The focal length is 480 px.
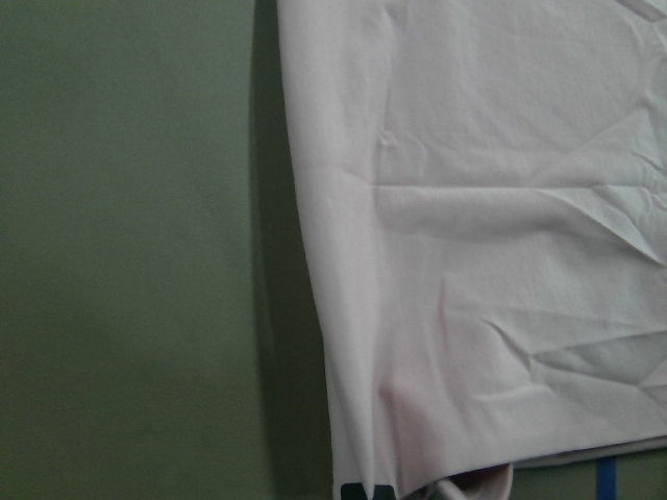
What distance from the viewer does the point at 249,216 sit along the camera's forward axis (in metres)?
0.18

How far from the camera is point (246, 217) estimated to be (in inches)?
6.98

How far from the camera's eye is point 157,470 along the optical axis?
0.16 metres

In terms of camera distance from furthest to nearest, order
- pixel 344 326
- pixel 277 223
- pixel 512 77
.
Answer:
pixel 512 77, pixel 277 223, pixel 344 326

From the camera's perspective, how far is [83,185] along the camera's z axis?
16.4cm

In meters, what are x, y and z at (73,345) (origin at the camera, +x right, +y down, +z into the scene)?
(-0.085, 0.030, 0.158)

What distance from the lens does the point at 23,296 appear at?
0.511 feet

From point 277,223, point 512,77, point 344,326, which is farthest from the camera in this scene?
point 512,77

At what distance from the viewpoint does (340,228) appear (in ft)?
0.57

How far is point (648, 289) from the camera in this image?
223 millimetres

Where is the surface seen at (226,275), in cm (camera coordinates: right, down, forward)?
(-3.8, 0.8, 17.3)

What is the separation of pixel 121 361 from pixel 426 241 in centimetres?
12.0

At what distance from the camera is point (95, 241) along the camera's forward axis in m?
0.16

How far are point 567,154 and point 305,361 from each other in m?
0.15

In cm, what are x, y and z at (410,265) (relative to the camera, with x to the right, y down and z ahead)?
(3.0, 0.5, 19.1)

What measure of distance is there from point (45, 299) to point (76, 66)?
81 mm

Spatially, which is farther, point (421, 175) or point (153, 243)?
point (421, 175)

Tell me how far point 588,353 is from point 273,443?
5.43 inches

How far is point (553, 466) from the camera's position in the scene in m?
0.20

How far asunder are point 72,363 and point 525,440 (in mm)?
169

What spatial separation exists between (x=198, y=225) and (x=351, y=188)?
5.8 cm

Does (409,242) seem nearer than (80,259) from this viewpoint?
No

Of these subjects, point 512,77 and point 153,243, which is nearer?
point 153,243
